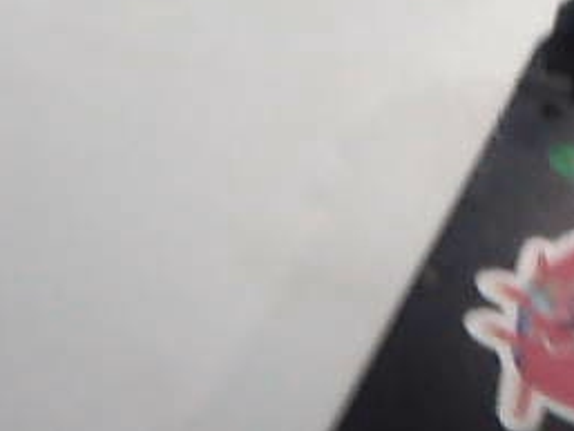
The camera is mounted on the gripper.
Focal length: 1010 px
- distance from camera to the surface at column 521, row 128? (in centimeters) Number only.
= 20.1
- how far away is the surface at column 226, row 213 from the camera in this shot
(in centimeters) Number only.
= 20.8
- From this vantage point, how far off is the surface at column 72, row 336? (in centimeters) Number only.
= 18.3
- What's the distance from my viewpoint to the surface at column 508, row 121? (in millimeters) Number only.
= 202
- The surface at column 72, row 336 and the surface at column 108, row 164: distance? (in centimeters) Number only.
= 4.3
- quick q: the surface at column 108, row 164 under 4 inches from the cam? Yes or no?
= no
